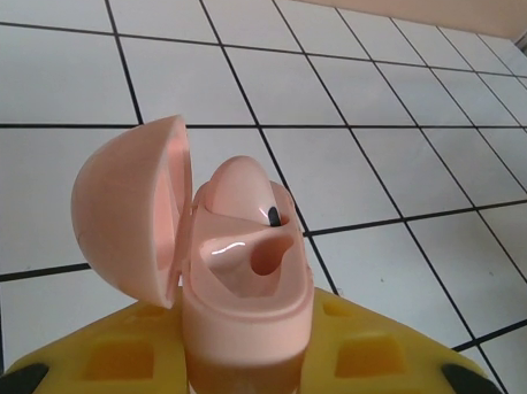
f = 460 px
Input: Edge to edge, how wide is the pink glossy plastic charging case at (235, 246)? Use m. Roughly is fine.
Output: The real width of the pink glossy plastic charging case at (235, 246) is roughly 0.04 metres.
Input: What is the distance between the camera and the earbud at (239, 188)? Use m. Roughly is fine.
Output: The earbud at (239, 188) has a depth from the camera of 0.08 metres.
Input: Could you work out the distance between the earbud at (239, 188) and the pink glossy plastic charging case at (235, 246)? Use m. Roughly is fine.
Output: In the real scene, the earbud at (239, 188) and the pink glossy plastic charging case at (235, 246) are separated by 0.01 metres, point to point.
